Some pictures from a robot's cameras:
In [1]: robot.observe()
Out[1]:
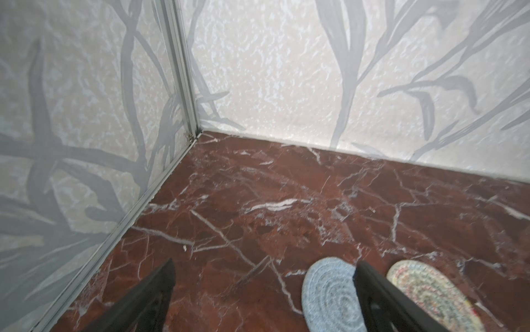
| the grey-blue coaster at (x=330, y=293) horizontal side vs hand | right |
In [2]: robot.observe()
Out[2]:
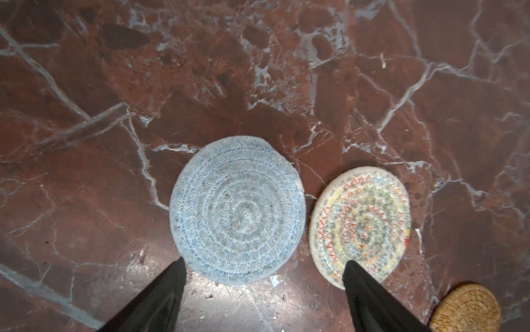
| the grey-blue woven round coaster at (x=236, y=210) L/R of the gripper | left |
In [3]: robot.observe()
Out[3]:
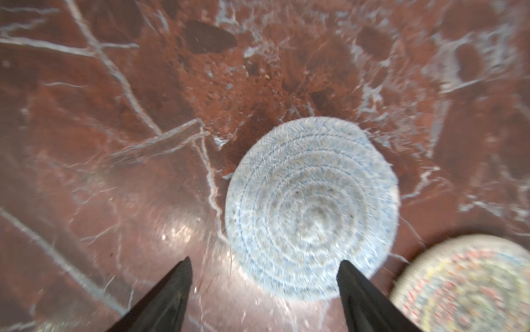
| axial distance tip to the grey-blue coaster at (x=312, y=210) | 0.03 m |
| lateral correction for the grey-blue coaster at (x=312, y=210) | right |
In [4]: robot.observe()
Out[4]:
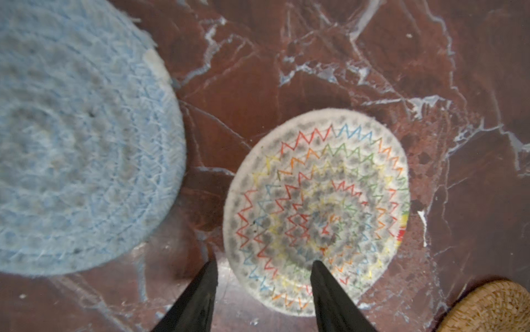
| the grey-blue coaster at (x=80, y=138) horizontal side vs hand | left |
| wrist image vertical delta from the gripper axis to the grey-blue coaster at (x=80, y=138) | 0.07 m up |
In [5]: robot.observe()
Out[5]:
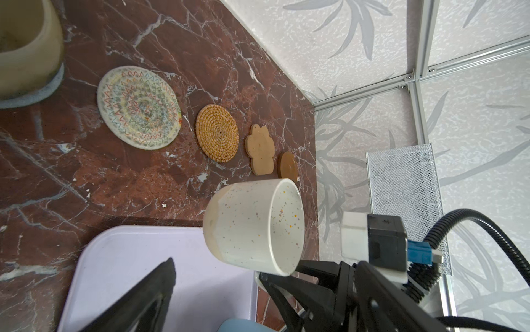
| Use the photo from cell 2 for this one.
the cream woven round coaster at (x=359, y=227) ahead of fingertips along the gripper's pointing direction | 0.06 m |
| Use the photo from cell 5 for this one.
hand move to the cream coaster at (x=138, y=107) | 0.17 m to the left, then 0.04 m up, then 0.20 m forward |
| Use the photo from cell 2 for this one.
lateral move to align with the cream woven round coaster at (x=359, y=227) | 0.09 m to the right |
